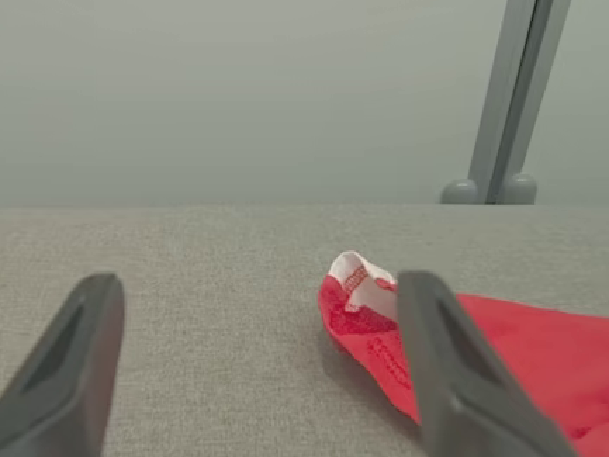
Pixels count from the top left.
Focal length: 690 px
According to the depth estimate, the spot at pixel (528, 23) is 28 inches from the camera.
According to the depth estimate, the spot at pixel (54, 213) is 17 inches from the camera.
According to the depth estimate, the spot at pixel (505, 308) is 13 inches from the camera.
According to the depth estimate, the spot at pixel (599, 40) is 28 inches from the camera.
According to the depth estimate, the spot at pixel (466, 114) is 29 inches from the camera.
